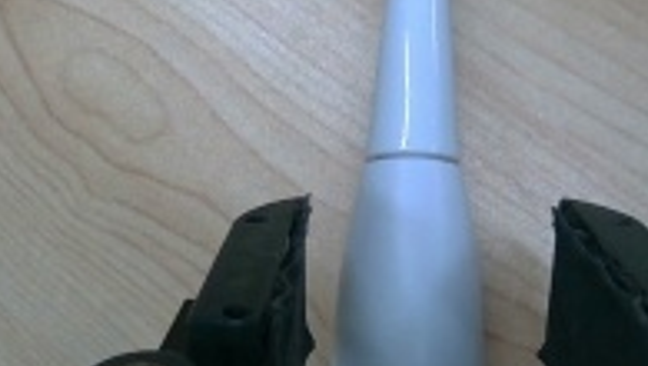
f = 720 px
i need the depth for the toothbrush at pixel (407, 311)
0.107 m
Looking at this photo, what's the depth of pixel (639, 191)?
0.125 m
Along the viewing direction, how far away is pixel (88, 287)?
0.137 m
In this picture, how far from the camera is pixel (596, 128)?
0.128 m
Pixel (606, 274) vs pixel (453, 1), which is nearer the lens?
pixel (606, 274)
